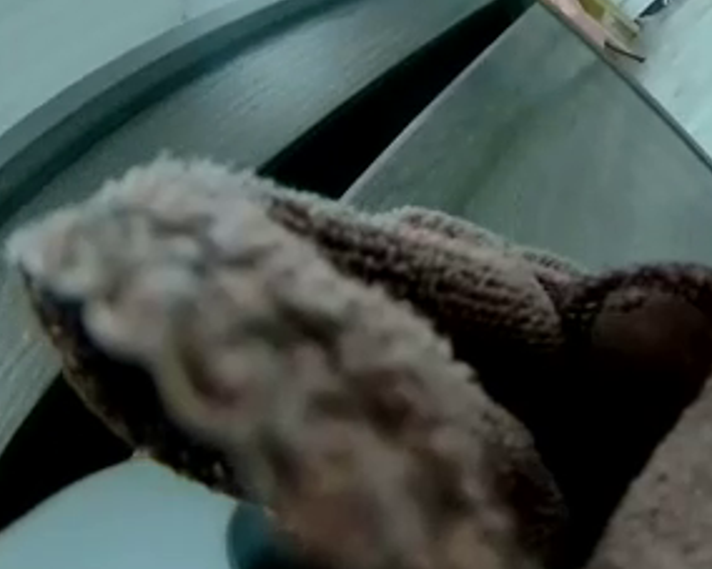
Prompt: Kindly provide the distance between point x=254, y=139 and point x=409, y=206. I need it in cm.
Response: 6.4

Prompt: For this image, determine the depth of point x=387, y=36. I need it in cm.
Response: 16.9

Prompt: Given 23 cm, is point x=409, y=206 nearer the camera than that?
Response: Yes

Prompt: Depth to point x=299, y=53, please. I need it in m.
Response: 0.151

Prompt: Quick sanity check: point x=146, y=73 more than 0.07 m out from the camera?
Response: Yes

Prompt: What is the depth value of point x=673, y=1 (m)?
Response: 1.635

